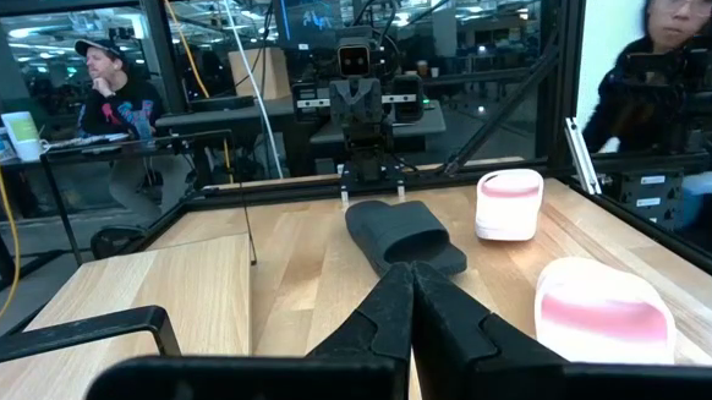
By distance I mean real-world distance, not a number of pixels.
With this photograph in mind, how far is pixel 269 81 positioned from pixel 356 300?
968mm

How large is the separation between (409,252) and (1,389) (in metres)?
0.37

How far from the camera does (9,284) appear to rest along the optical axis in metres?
2.36

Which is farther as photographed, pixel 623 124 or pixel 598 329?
pixel 623 124

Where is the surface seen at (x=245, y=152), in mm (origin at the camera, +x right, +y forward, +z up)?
(-302, 1106, 130)

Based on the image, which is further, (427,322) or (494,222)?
(494,222)

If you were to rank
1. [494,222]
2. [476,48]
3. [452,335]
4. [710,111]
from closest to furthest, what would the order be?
[452,335] → [494,222] → [710,111] → [476,48]

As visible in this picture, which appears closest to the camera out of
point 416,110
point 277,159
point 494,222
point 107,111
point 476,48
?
point 494,222

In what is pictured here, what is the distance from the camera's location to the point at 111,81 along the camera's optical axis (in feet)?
7.67

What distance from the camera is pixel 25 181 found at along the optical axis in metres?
3.15

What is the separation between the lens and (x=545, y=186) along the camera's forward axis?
2.308ft

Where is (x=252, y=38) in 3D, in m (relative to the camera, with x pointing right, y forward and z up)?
(-0.323, 1.272, 0.506)

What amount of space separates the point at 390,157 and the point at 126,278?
520mm

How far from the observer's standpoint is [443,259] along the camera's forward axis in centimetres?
44.4

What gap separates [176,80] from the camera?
1.17 metres

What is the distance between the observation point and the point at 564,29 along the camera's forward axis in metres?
0.66

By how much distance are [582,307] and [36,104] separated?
3581mm

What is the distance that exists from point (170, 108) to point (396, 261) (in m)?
0.98

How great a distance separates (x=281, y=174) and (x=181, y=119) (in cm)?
32.0

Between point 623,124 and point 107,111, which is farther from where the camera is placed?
point 107,111

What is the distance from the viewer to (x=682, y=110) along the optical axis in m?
0.69

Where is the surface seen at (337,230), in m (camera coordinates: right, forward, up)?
(-0.029, 0.621, -0.048)

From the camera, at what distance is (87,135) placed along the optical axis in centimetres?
237.1
